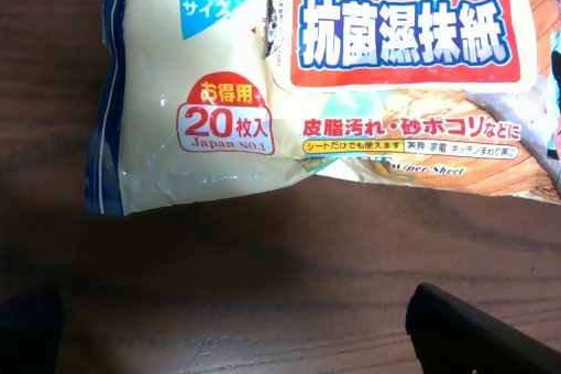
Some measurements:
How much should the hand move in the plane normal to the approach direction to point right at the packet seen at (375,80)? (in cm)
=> The alignment correction needed for the packet seen at (375,80) in the gripper's own frame is 5.4 centimeters to the right and 4.6 centimeters up.
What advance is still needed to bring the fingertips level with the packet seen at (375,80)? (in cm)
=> I'd say 6.3 centimeters.
